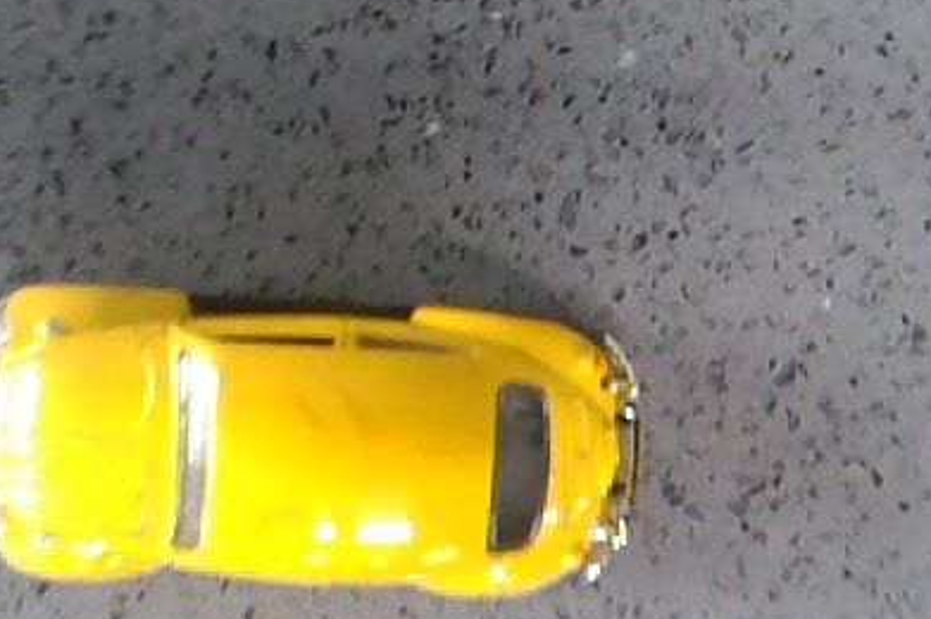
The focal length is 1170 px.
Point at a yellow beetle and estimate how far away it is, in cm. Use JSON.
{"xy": [446, 448], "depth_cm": 17.6}
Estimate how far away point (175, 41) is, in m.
0.20
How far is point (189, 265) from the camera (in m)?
0.21
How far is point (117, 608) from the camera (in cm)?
21.3
